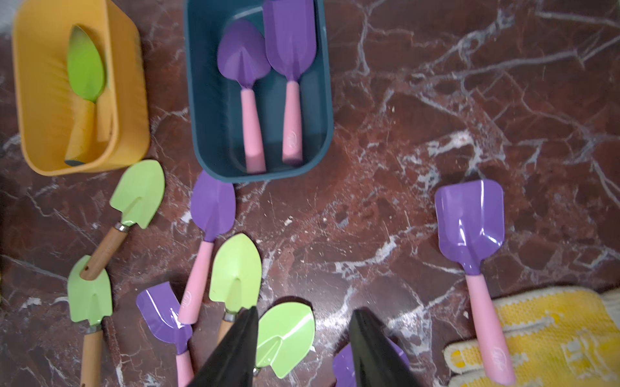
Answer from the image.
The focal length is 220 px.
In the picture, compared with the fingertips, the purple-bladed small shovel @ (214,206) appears higher.
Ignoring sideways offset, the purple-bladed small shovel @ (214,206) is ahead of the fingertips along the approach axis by 0.214 meters.
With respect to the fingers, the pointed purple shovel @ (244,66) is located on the left.
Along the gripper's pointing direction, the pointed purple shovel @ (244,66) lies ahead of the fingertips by 0.268 meters.
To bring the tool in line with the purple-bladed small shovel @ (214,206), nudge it left.
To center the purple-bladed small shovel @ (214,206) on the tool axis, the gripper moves 0.132 meters to the left and 0.069 meters down.
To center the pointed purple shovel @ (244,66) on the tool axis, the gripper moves 0.081 meters to the left and 0.101 meters up.
